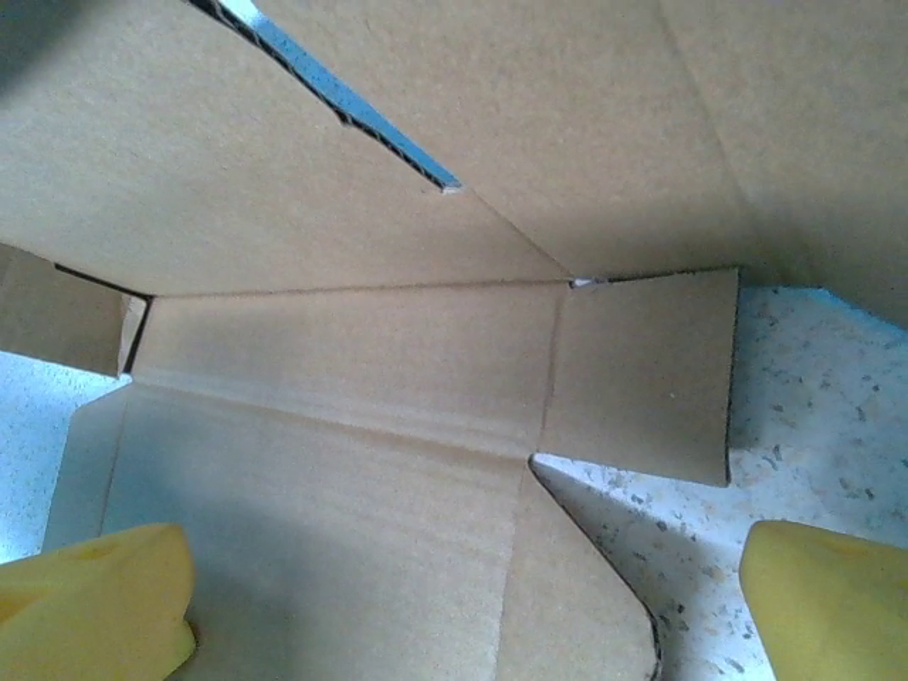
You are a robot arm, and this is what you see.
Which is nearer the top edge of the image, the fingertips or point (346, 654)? the fingertips
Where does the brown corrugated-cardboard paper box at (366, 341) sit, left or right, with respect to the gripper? left
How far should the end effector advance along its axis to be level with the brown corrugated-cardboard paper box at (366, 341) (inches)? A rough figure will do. 4 in
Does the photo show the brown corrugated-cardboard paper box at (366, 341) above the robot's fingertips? yes
